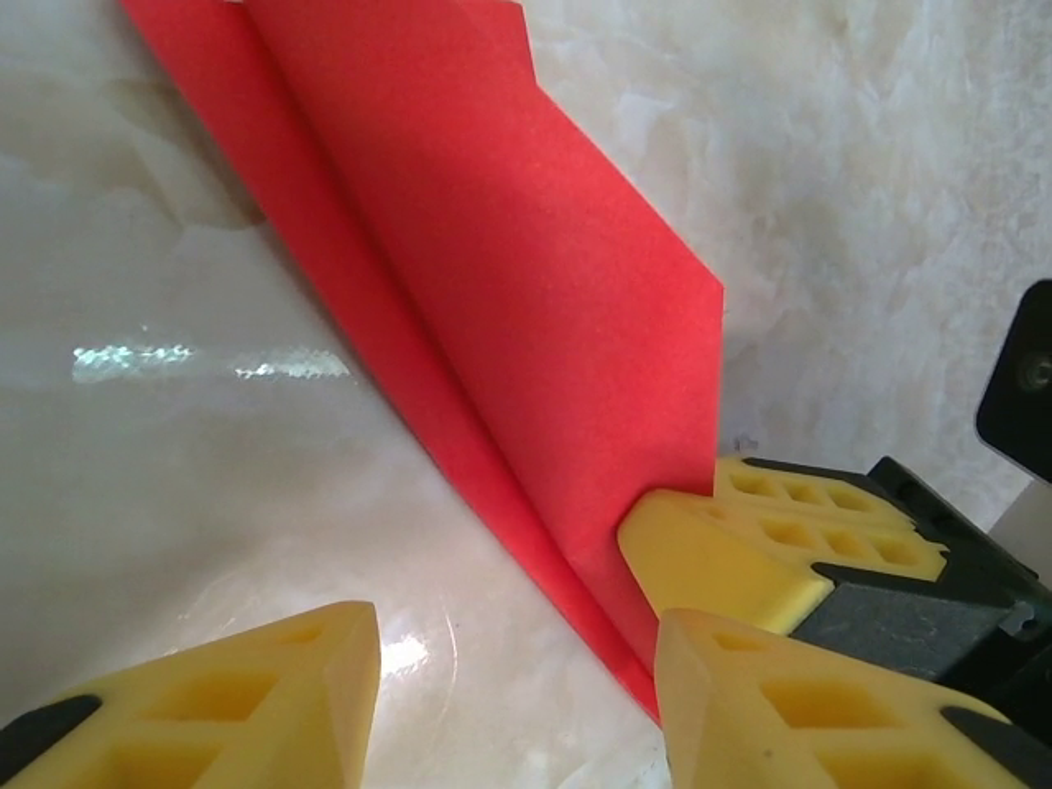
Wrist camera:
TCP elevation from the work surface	40 millimeters.
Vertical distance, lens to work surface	108 millimeters.
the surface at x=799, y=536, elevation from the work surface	51 millimeters.
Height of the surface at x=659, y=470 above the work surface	29 millimeters.
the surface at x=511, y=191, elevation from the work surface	27 millimeters.
